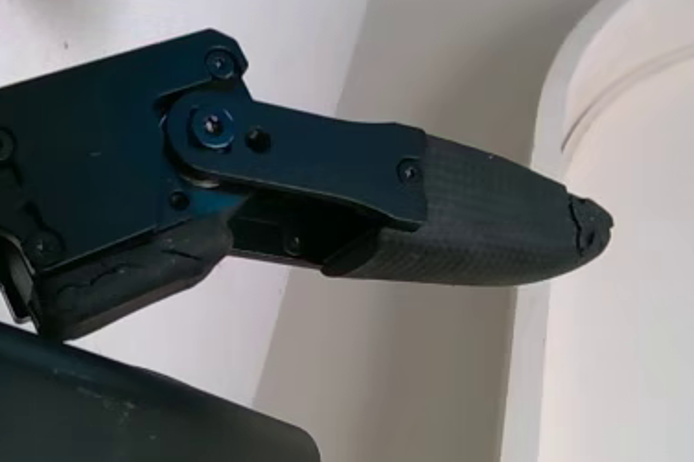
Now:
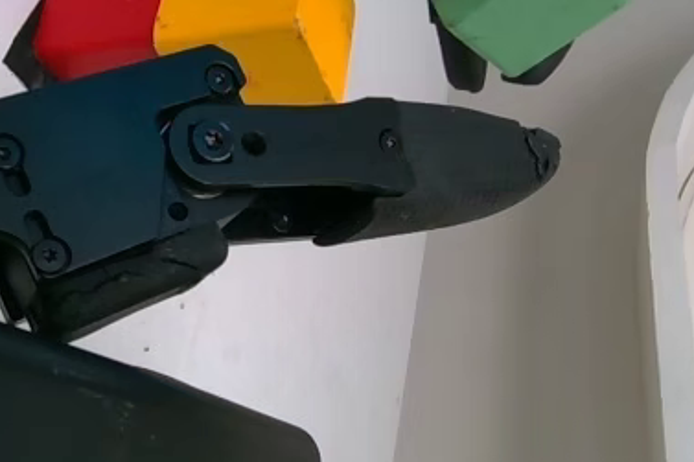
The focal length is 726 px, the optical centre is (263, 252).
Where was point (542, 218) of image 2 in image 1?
hidden
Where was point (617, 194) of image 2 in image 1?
[511, 128]
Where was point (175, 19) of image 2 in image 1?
out of view
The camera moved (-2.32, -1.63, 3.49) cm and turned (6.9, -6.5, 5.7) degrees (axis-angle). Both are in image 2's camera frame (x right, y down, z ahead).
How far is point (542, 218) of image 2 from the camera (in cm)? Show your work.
In image 1: hidden, so can't triangulate
Depth by eye ≈ 107.5 cm
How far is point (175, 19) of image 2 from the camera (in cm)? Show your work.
In image 1: out of view, so can't triangulate
Depth by eye ≈ 23.0 cm
